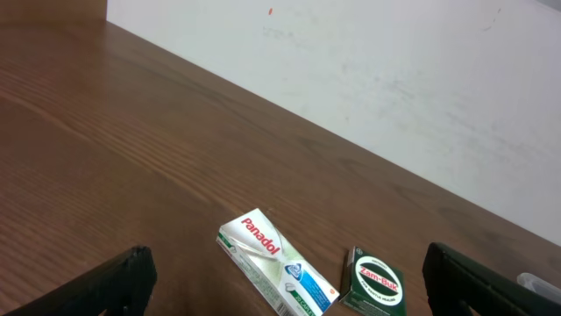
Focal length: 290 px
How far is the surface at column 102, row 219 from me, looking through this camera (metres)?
Estimated at 0.264 metres.
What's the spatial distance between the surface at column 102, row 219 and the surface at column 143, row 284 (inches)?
Best guess: 8.5 inches.
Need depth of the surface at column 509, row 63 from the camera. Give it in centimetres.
It's 46.7 centimetres away.
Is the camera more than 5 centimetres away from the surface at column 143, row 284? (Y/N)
Y
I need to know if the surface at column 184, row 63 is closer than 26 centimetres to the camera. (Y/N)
N
